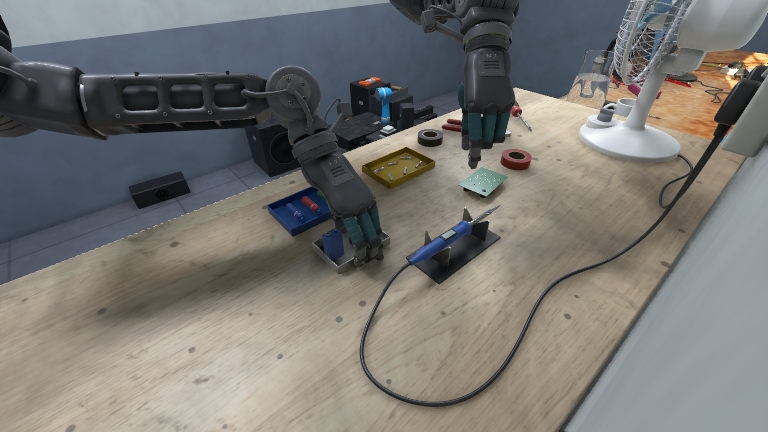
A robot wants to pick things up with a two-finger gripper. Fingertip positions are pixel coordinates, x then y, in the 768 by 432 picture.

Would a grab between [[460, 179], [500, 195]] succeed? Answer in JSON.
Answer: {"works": true}

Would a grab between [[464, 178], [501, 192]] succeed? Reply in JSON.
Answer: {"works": true}

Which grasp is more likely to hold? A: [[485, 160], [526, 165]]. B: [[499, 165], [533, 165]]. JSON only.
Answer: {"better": "B", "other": "finger_hits_object"}

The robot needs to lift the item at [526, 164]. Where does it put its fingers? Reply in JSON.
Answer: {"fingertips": [[496, 158], [534, 165]]}

